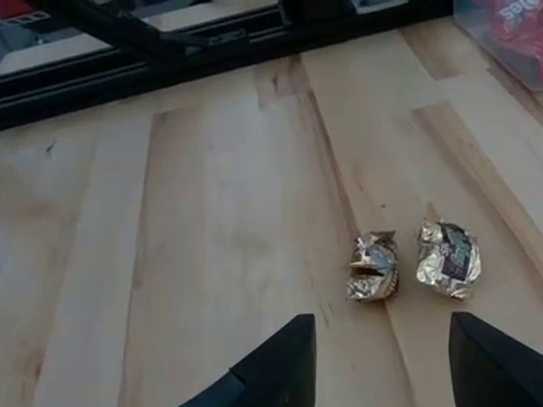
**Across, is the gold-wrapped candy located at (372, 281) bigger than 40 mm?**
no

**The gold-wrapped candy located at (372, 281): how long?**
35 mm

